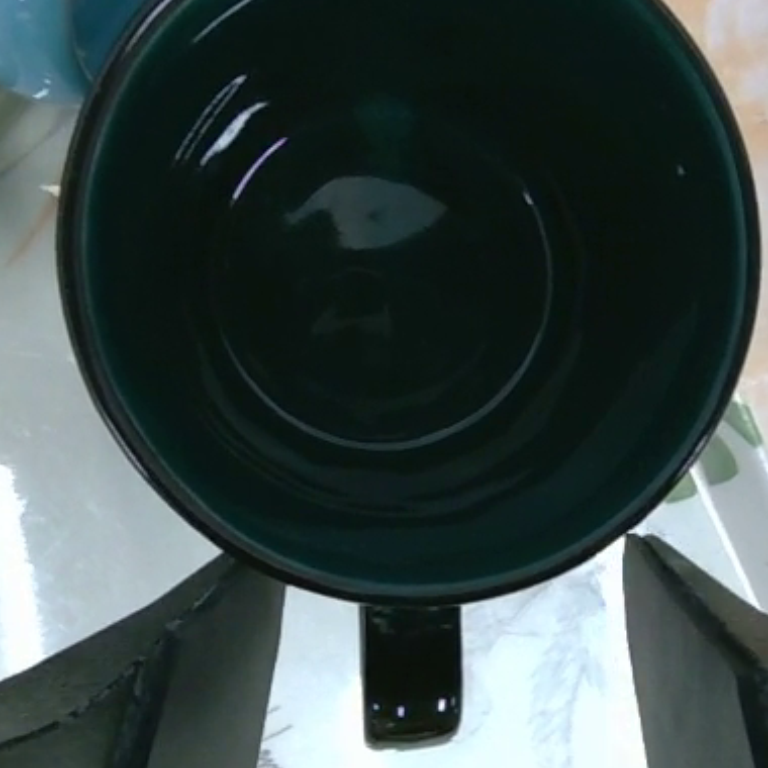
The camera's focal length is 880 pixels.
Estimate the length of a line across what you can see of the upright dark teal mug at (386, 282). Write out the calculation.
Real span: about 8.3 cm
Edge pixels: (59, 282), (756, 282)
Span in the image = 756 - 59 = 697 px
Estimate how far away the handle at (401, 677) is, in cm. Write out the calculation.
Real span: about 1.5 cm
Edge pixels: (362, 677), (461, 677)
Span in the image = 461 - 362 = 99 px
Depth = focal length * real span / span in the image = 880 * 1.5 / 99 = 13.3 cm
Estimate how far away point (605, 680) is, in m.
0.218
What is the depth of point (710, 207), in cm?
11.1
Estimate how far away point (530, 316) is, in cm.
14.3
